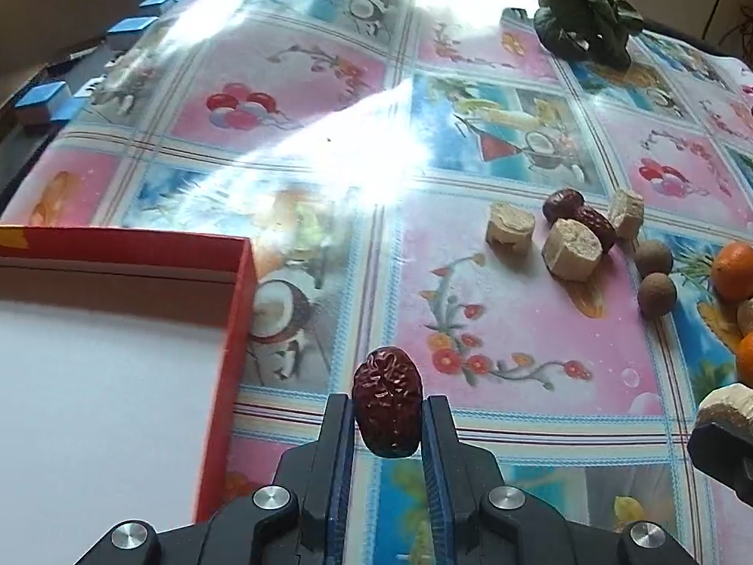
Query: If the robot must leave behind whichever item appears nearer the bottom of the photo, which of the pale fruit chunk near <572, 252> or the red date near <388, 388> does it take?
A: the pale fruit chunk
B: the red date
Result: A: the pale fruit chunk
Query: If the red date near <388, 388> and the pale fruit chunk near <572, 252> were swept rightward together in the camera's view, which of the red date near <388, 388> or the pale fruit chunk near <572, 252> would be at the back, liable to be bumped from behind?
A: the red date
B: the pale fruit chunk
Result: A: the red date
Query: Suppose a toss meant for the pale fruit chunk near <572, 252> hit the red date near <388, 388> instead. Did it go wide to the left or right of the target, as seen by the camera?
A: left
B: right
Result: A: left
